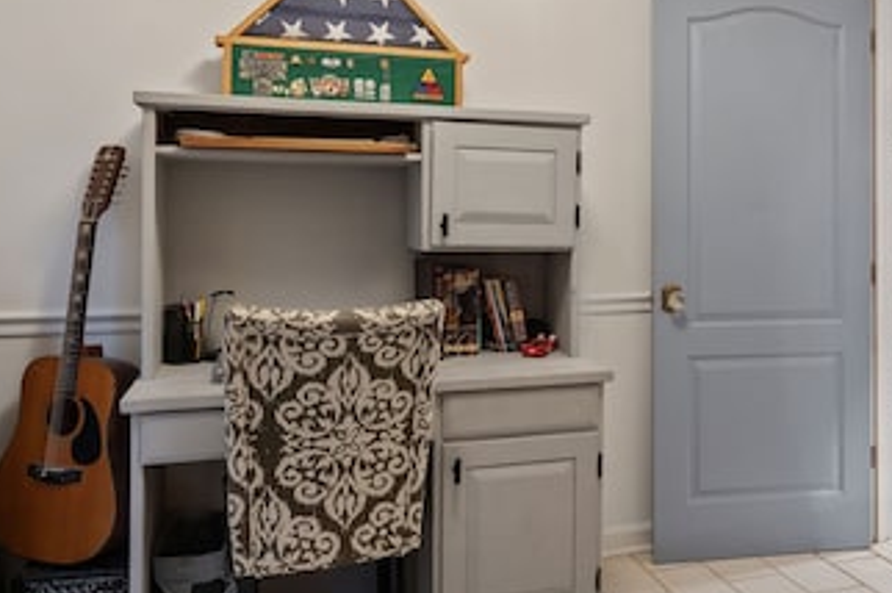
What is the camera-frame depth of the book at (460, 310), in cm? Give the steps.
Edges: (457, 266), (462, 355)
True size across the view ≈ 28.4 cm
Apparent size = sqrt((462 - 457)^2 + (355 - 266)^2) = 89 px
Focal length ≈ 820 px
Depth = focal length * true size / apparent size = 820 * 28.4 / 89 = 261.7 cm
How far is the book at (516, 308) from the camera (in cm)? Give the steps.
Edges: (511, 278), (519, 349)
True size across the view ≈ 23.0 cm
Apparent size = sqrt((519 - 511)^2 + (349 - 278)^2) = 71 px
Depth = focal length * true size / apparent size = 820 * 23.0 / 71 = 265.6 cm
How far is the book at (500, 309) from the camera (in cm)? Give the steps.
Edges: (499, 277), (509, 351)
True size across the view ≈ 23.9 cm
Apparent size = sqrt((509 - 499)^2 + (351 - 277)^2) = 75 px
Depth = focal length * true size / apparent size = 820 * 23.9 / 75 = 261.3 cm
